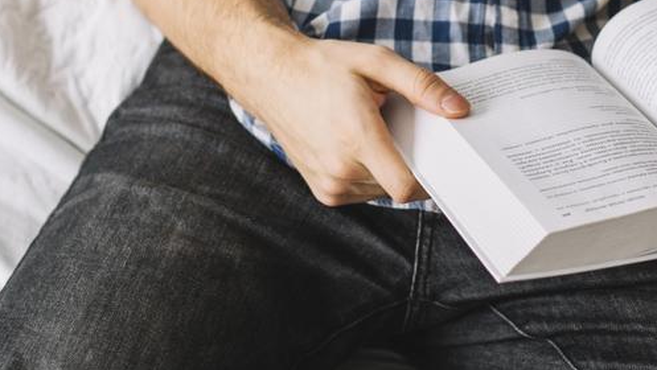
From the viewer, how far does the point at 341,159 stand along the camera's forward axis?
857mm

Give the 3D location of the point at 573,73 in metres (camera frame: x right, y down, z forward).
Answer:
(0.17, -0.08, 0.84)

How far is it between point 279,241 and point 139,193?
0.36 ft

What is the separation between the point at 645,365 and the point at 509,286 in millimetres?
119

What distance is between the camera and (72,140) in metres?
1.15

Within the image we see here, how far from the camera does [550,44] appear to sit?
3.32 feet

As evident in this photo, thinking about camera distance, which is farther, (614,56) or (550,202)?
(614,56)

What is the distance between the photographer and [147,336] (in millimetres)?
859

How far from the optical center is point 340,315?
94 cm

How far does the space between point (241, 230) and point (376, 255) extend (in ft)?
0.35

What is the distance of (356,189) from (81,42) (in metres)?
0.40

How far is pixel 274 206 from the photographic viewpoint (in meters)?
0.96

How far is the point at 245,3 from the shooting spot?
0.97 meters

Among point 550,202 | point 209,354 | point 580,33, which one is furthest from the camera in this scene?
point 580,33

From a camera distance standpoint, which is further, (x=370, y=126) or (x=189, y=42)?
(x=189, y=42)

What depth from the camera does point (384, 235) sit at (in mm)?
965

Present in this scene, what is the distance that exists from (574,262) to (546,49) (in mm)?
192

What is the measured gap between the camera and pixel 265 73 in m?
0.92

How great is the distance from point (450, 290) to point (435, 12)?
0.75 ft

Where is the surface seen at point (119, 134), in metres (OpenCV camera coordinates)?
(-0.17, -0.04, 1.04)

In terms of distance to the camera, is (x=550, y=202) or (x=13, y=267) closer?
(x=550, y=202)

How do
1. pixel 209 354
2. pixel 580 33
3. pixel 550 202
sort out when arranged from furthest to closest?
1. pixel 580 33
2. pixel 209 354
3. pixel 550 202

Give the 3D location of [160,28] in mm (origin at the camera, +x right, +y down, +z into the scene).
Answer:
(-145, -137, 1070)
